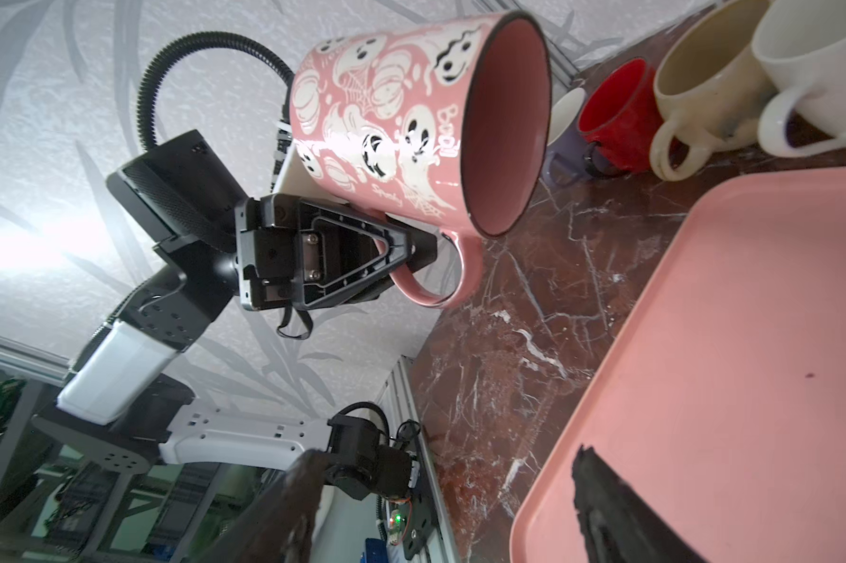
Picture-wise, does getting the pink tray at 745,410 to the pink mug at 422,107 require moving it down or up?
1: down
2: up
2

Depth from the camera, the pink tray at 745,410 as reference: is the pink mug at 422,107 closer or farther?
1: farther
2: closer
2

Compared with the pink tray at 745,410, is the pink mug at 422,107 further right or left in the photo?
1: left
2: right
1

